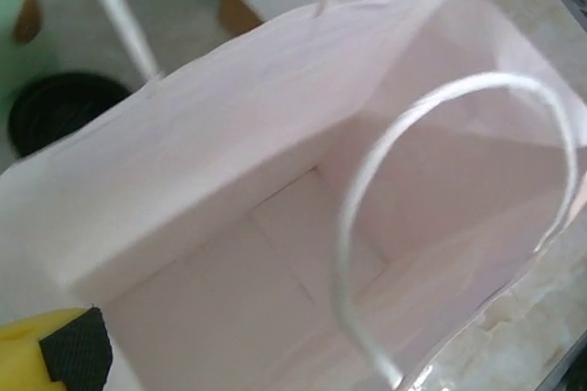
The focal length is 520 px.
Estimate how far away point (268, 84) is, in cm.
22.8
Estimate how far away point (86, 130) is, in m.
0.16
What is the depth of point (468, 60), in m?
0.26
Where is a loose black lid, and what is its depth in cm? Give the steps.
Position in the image: (59, 107)
Opposite edges: (8, 130), (108, 77)
Span in the image = sqrt((108 - 8)**2 + (130 - 77)**2) = 113 px
Real span ~ 7.8 cm
Distance = focal length * real span / span in the image = 520 * 7.8 / 113 = 35.9 cm
